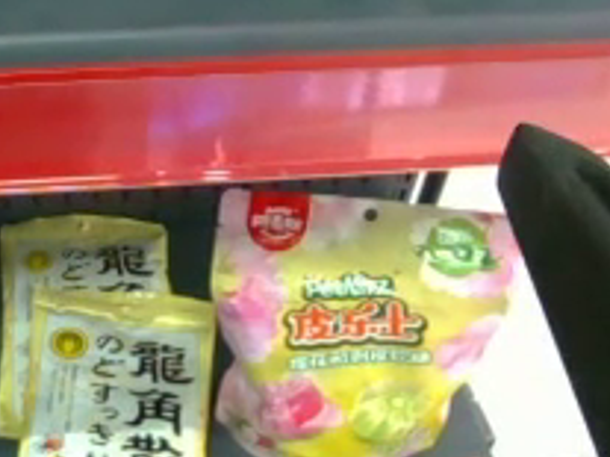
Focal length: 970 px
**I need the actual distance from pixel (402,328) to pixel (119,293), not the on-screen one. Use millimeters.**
Straight line: 218mm.

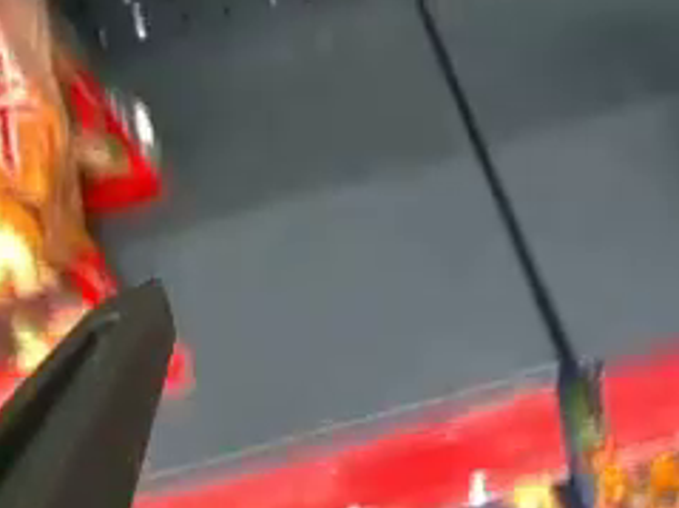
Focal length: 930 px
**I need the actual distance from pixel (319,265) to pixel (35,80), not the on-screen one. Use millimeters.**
Straight line: 137mm.

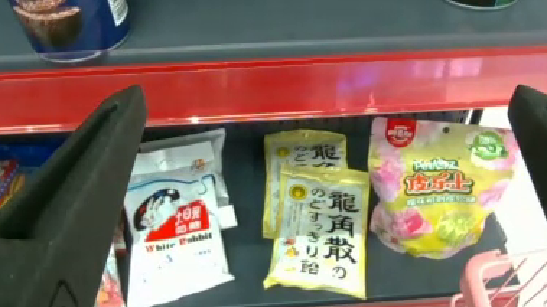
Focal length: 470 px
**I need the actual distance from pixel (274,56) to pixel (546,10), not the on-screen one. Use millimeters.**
Straight line: 197mm.

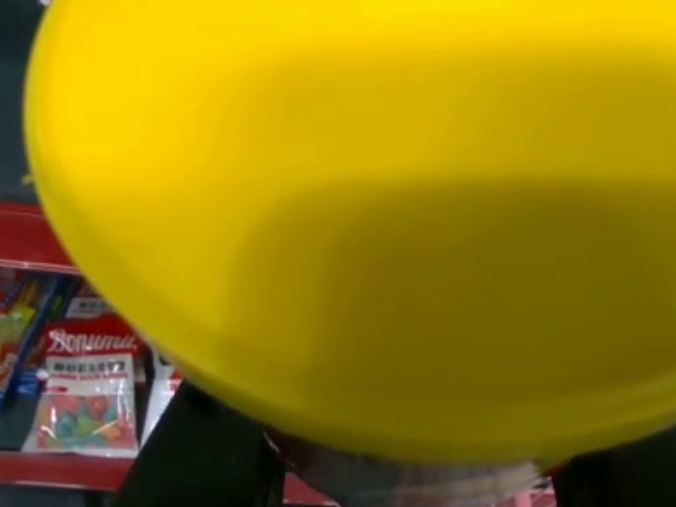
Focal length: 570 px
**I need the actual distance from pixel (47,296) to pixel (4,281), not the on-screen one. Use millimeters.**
Straight line: 58mm.

